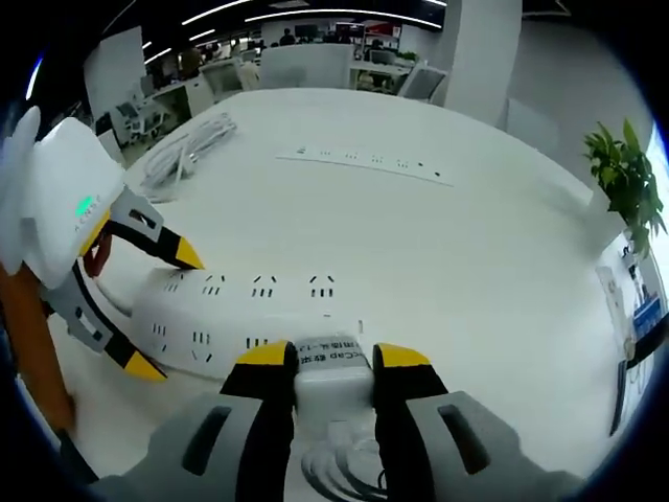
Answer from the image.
Query: Point to a charger. Write 'None' for anything that's not in the picture.
Result: <332, 368>
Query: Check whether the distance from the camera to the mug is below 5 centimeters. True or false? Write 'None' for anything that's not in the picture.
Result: None
